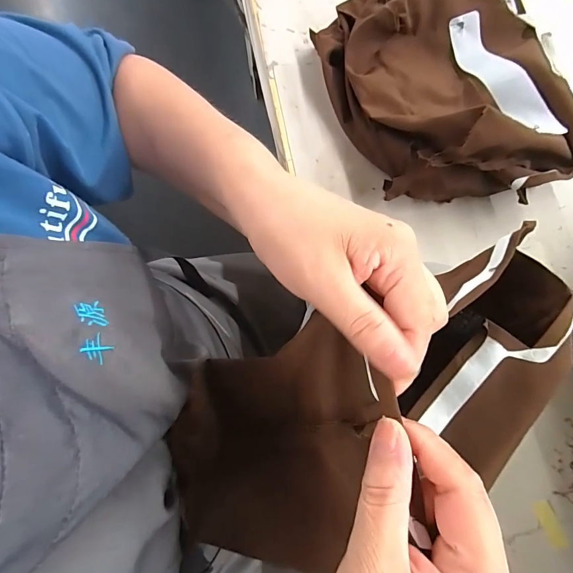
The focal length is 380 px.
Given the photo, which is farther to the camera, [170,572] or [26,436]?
[170,572]

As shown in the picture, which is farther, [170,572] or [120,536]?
[170,572]

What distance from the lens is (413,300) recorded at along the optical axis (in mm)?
173

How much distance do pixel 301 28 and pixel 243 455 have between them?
0.493 m

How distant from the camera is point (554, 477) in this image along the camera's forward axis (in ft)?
1.120

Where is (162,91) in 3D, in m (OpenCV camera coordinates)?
(-0.088, -0.140, 0.271)

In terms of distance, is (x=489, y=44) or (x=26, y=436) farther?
(x=489, y=44)

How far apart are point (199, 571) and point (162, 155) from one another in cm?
31.4

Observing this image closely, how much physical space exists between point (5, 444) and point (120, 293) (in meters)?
0.121

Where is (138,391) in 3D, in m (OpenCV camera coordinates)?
(-0.089, 0.063, 0.236)

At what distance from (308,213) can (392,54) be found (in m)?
0.342

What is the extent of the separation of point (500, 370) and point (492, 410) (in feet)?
0.083

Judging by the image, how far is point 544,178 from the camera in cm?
35.6

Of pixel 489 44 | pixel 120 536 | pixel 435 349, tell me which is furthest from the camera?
pixel 489 44

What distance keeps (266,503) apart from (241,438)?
1.56 inches

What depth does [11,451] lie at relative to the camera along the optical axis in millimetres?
143

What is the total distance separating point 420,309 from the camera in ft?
0.568

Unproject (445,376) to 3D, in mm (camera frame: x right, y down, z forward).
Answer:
(106, 60, 253)

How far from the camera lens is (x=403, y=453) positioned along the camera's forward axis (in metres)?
0.163

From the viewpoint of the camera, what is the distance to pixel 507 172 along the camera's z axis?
35.7 centimetres

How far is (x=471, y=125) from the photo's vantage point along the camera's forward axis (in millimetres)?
309

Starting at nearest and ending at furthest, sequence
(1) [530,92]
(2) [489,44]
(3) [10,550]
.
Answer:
(3) [10,550], (1) [530,92], (2) [489,44]

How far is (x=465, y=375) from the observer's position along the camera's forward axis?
0.816ft
